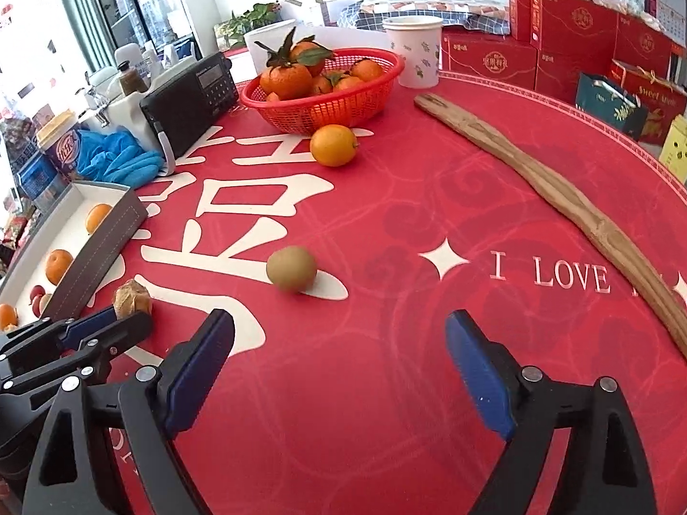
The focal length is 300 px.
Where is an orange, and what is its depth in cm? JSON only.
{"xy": [335, 144], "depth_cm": 21.3}
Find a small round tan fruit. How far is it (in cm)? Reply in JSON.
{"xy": [292, 267], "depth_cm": 15.1}
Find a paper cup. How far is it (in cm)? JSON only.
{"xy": [415, 35], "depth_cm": 26.5}
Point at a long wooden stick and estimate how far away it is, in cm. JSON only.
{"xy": [551, 187], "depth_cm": 16.7}
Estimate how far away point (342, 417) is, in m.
0.113
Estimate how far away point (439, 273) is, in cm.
15.4
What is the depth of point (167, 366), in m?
0.071
